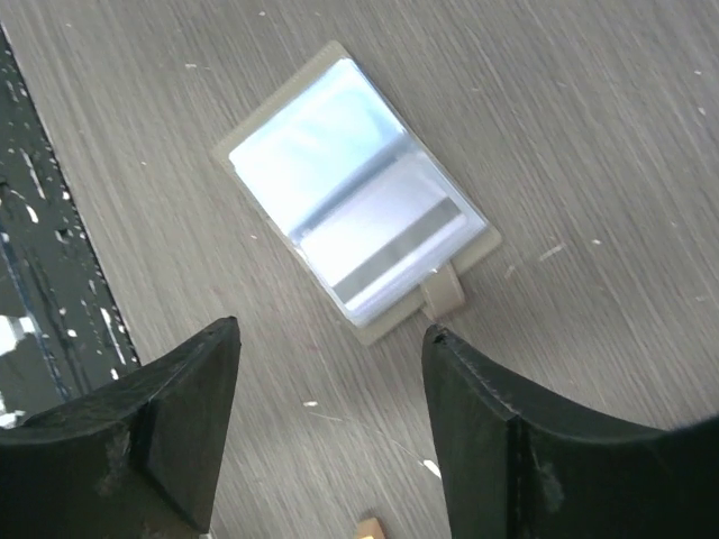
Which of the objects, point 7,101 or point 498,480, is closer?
point 498,480

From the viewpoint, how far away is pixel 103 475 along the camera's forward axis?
6.4 cm

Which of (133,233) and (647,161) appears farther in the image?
(133,233)

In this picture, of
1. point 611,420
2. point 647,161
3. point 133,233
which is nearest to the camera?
point 611,420

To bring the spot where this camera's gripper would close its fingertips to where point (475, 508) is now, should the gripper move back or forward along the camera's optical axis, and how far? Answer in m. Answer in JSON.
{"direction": "back", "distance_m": 0.053}

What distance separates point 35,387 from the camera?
1.057 ft

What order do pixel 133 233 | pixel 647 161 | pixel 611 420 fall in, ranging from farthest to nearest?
pixel 133 233
pixel 647 161
pixel 611 420

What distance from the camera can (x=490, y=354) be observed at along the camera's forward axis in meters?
0.289

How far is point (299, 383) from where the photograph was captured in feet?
0.993

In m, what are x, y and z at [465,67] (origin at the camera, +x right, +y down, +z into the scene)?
(0.063, -0.120, 0.294)

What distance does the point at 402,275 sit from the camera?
0.925 ft

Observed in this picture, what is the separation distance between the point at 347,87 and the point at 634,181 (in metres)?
0.173

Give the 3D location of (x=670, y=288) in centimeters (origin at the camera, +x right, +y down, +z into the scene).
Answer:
(17.3, 1.0, 27.7)

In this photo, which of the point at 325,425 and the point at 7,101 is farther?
the point at 7,101

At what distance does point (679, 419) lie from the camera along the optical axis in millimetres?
275

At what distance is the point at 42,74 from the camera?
1.086 feet

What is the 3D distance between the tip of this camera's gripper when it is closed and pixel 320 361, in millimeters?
157

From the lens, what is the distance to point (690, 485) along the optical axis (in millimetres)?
44

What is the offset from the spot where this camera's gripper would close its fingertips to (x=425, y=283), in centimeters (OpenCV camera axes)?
(4.7, -1.2, 13.3)

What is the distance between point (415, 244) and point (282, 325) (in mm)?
97

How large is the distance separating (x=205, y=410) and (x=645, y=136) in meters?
0.281

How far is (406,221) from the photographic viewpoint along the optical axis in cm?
28.4

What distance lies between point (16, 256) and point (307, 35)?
0.252 m

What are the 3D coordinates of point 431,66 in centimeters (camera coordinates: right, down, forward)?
(4.3, -12.2, 29.6)

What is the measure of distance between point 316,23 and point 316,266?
155mm

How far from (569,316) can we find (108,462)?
26.8 centimetres

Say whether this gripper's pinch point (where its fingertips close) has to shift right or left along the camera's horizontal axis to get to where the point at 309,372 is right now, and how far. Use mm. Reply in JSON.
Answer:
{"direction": "left", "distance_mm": 22}
